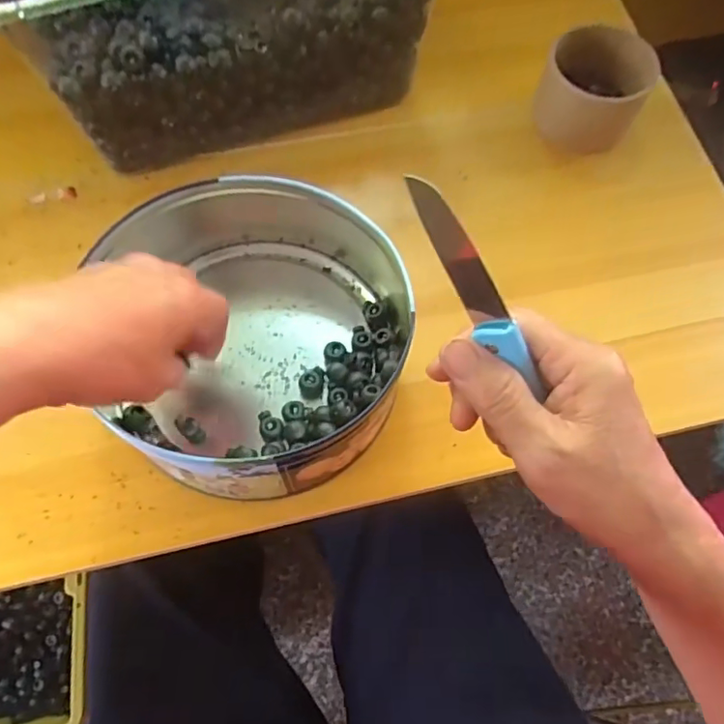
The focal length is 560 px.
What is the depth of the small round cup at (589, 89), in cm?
45.4
